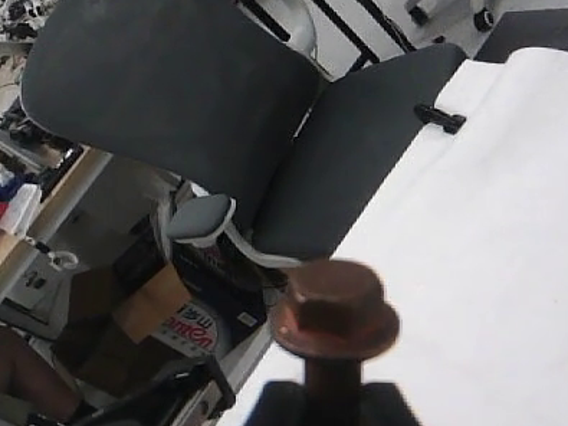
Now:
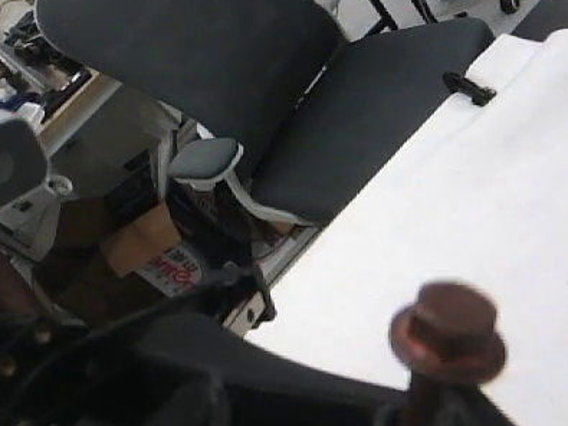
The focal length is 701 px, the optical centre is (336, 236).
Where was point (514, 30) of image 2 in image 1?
[476, 55]
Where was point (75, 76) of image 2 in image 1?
[68, 153]
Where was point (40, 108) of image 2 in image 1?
[38, 188]
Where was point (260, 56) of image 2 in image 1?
[245, 108]
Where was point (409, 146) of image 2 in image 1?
[388, 181]
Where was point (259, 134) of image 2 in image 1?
[251, 185]
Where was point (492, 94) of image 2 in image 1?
[462, 120]
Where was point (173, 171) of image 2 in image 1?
[171, 233]
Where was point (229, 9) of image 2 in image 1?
[208, 67]
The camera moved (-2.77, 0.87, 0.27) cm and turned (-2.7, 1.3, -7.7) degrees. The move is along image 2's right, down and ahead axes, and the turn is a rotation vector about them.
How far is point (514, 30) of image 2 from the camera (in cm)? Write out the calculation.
Same point in image 1: (476, 55)
Lens distortion: small
Without the rotation = (476, 55) rotated by (2.7, -1.3, 7.7) degrees = (487, 40)
Shift in x = 487 - 514 = -27 px
Pixels from centre = 487 - 336 = 151 px
Depth = (focal length * move right - pixels from centre * move ahead) / shift = (701 * (-2.77) - 151 * 0.27) / (-27) = (-1941.77 - 40.77) / (-27) = -1982.54 / (-27) = 73.4 cm
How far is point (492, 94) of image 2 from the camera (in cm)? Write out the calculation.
Same point in image 1: (462, 120)
Lens distortion: small
Without the rotation = (462, 120) rotated by (2.7, -1.3, 7.7) degrees = (463, 103)
Shift in x = 463 - 492 = -29 px
Pixels from centre = 463 - 336 = 127 px
Depth = (focal length * move right - pixels from centre * move ahead) / shift = (701 * (-2.77) - 127 * 0.27) / (-29) = (-1941.77 - 34.29) / (-29) = -1976.06 / (-29) = 68.1 cm
